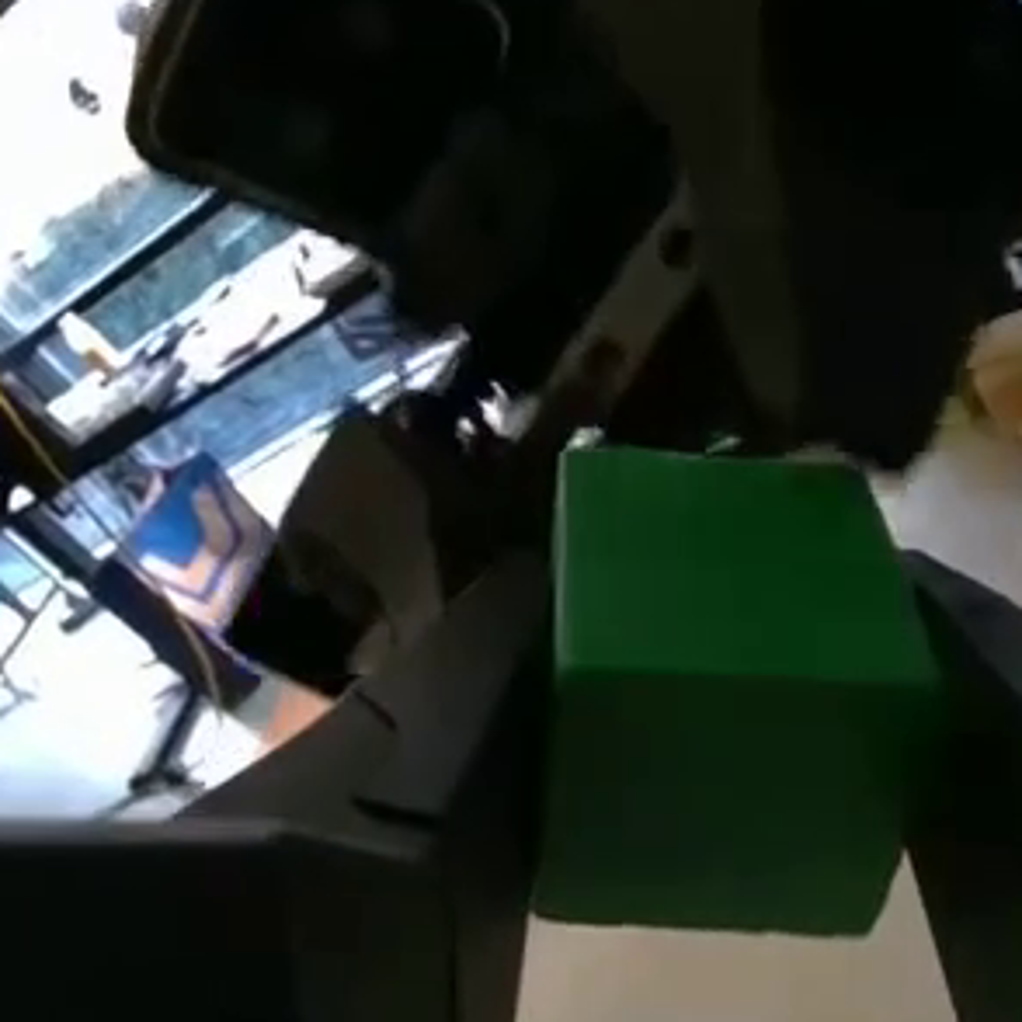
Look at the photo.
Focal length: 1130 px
What's the minimum gripper opening that fits around the green block at (749, 669) in millimeters? Answer in JSON.

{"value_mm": 28}

Guess how far the green block at (749, 669) is from the lens. (Unit: millimeters) Answer in JSON.

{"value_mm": 80}

What is the length of the green block at (749, 669) at its widest or tallest, whichever is longer in millimeters? Answer in JSON.

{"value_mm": 40}

